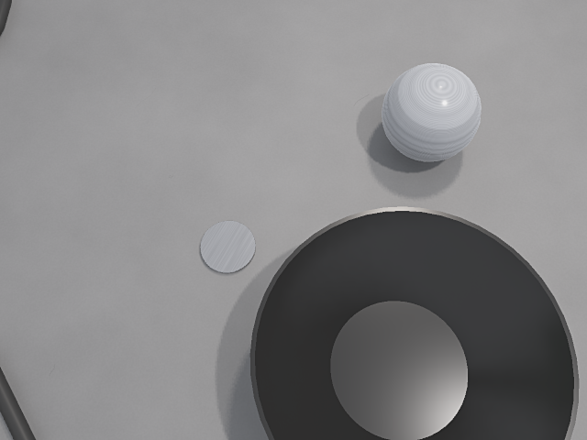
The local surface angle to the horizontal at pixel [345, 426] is 43 degrees.
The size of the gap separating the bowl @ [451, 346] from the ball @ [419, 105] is 34 mm.
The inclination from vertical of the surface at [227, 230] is 90 degrees.
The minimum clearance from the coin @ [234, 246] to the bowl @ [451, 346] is 37 mm.
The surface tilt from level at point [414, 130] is 62 degrees.
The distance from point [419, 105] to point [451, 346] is 98 mm.
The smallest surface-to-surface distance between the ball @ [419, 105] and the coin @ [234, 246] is 74 mm.
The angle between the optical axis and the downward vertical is 22 degrees.
